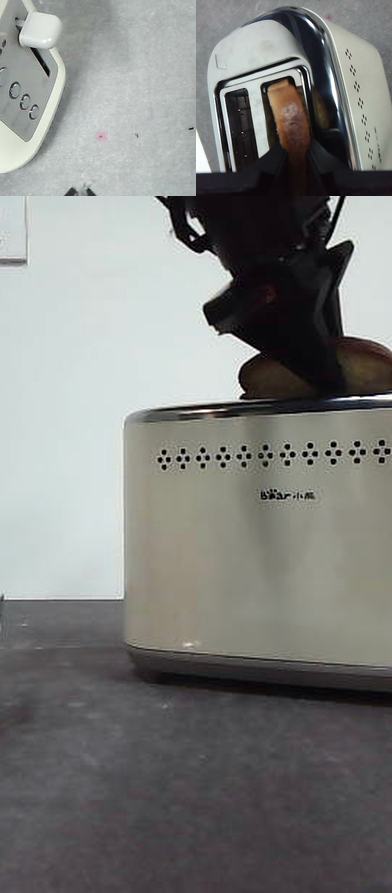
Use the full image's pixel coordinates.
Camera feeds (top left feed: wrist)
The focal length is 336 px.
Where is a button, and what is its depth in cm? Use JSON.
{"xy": [40, 29], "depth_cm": 24.4}
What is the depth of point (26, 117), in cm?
29.3
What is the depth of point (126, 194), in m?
0.32
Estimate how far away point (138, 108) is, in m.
0.35
